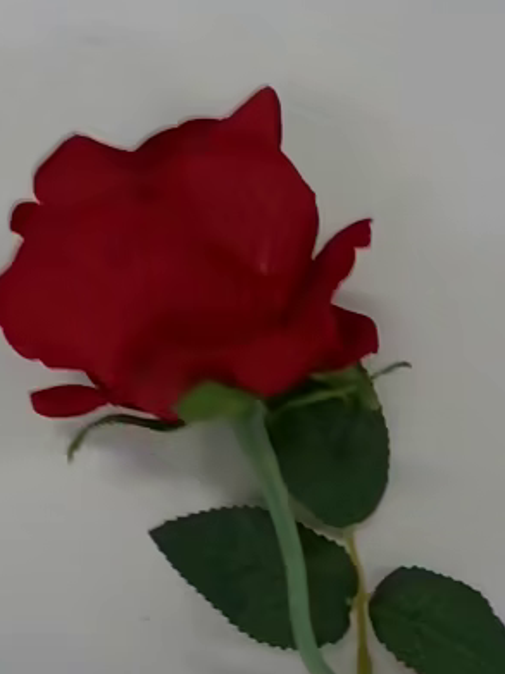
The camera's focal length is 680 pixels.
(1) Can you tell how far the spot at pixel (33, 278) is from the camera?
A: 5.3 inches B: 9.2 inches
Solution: A
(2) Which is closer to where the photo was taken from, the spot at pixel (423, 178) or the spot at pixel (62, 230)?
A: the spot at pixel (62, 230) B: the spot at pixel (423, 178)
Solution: A
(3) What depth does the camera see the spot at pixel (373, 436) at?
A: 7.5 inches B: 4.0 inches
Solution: A
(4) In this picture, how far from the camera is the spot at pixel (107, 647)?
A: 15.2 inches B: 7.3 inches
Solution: B
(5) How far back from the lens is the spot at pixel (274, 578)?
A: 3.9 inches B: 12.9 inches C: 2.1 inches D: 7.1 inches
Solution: D
